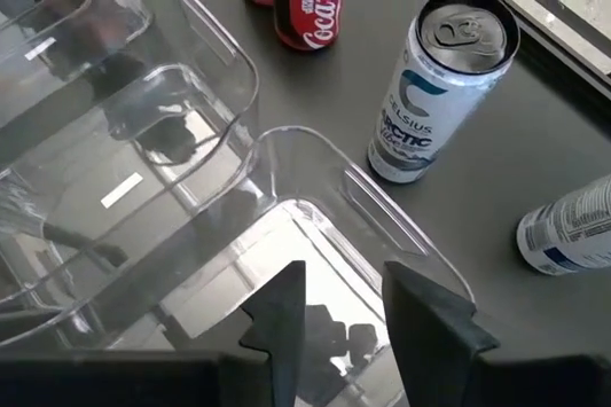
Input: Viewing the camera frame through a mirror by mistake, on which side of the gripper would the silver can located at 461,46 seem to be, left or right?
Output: Left.
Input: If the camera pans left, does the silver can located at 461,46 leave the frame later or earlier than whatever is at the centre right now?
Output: Earlier.
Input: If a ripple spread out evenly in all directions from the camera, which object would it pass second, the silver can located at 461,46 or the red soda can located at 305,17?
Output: The red soda can.
